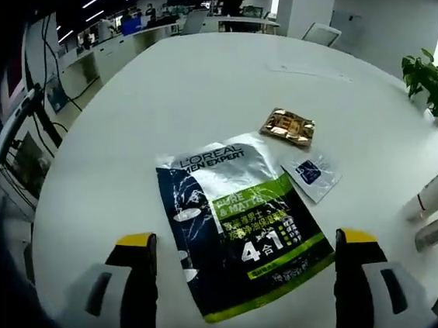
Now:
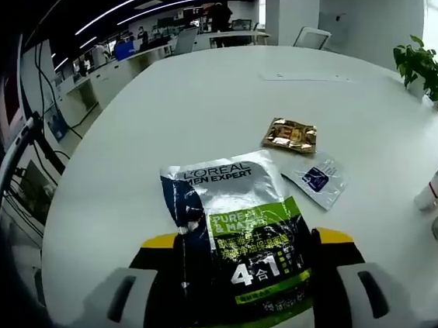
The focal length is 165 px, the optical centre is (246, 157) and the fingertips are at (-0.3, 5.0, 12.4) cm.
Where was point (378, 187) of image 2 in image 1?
[368, 188]
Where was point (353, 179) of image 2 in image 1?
[345, 178]
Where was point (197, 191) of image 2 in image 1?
[196, 178]
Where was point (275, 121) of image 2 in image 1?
[275, 111]
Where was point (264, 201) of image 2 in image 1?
[260, 180]
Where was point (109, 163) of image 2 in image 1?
[107, 141]
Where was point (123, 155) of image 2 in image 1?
[122, 134]
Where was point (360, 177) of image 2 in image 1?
[352, 176]
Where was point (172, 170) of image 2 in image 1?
[168, 161]
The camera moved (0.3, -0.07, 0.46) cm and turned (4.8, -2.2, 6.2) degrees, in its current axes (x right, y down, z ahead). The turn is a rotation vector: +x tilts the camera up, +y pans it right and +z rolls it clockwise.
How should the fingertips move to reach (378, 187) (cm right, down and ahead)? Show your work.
Match in image 1: (368, 188)
Lens distortion: too large to triangulate
Depth ≈ 14.2 cm
Right of the camera ≈ 15.2 cm
Down from the camera ≈ 3.4 cm
Offset = (right, down, depth) - fingertips = (15.2, 3.4, 14.2) - (-0.3, 5.0, 12.4) = (15.5, -1.6, 1.8) cm
Between the fingers? no
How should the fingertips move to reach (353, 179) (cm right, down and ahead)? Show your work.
Match in image 1: (345, 178)
Lens distortion: too large to triangulate
Depth ≈ 15.3 cm
Right of the camera ≈ 11.9 cm
Down from the camera ≈ 2.4 cm
Offset = (right, down, depth) - fingertips = (11.9, 2.4, 15.3) - (-0.3, 5.0, 12.4) = (12.2, -2.6, 2.9) cm
Between the fingers? no
